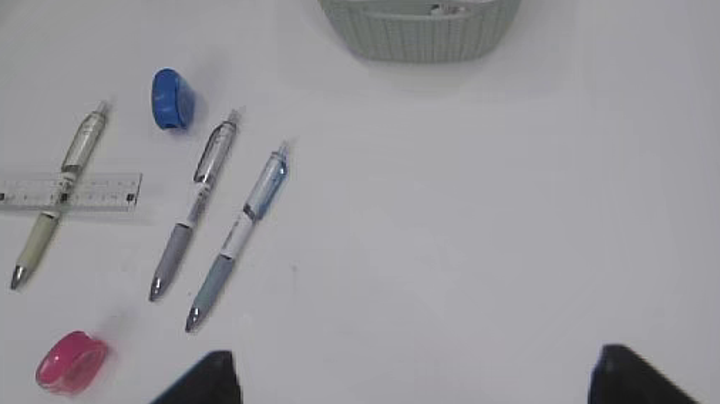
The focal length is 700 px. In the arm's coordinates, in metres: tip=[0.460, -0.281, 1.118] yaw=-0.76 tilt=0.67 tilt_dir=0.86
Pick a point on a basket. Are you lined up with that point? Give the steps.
Basket: at (380, 14)
Going straight down, the gripper lands at: (424, 384)
Gap right in the picture: about -0.024 m
Gap up in the picture: about 0.236 m
Picture right, in the arm's axes = (cos(yaw), sin(yaw)) = (cos(-0.76), sin(-0.76)) = (0.725, -0.689)
Picture up, in the arm's axes = (-sin(yaw), cos(yaw)) = (0.689, 0.725)
Move = gap right * picture right + gap up * picture up = -0.024 * (0.725, -0.689) + 0.236 * (0.689, 0.725) = (0.145, 0.188) m
Target = tip + move = (0.460, -0.281) + (0.145, 0.188) = (0.605, -0.093) m
Length of the move = sqrt(0.145^2 + 0.188^2) = 0.237 m
Lined up (within 0.02 m)? 0.237 >= 0.02, so no
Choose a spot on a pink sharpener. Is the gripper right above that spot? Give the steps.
Pink sharpener: at (74, 362)
Going straight down, the gripper lands at: (424, 384)
Gap right in the picture: about -0.220 m
Gap up in the picture: about 0.018 m
Picture right, in the arm's axes = (cos(yaw), sin(yaw)) = (cos(-0.76), sin(-0.76)) = (0.725, -0.689)
Picture up, in the arm's axes = (-sin(yaw), cos(yaw)) = (0.689, 0.725)
Move = gap right * picture right + gap up * picture up = -0.220 * (0.725, -0.689) + 0.018 * (0.689, 0.725) = (-0.147, 0.165) m
Target = tip + move = (0.460, -0.281) + (-0.147, 0.165) = (0.313, -0.116) m
Length of the move = sqrt((-0.147)^2 + 0.165^2) = 0.221 m
Lined up (within 0.02 m)? 0.221 >= 0.02, so no
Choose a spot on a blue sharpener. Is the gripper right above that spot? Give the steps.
Blue sharpener: at (172, 93)
Going straight down, the gripper lands at: (424, 384)
Gap right in the picture: about -0.174 m
Gap up in the picture: about 0.204 m
Picture right, in the arm's axes = (cos(yaw), sin(yaw)) = (cos(-0.76), sin(-0.76)) = (0.725, -0.689)
Picture up, in the arm's axes = (-sin(yaw), cos(yaw)) = (0.689, 0.725)
Move = gap right * picture right + gap up * picture up = -0.174 * (0.725, -0.689) + 0.204 * (0.689, 0.725) = (0.014, 0.268) m
Target = tip + move = (0.460, -0.281) + (0.014, 0.268) = (0.474, -0.013) m
Length of the move = sqrt(0.014^2 + 0.268^2) = 0.268 m
Lined up (within 0.02 m)? 0.268 >= 0.02, so no
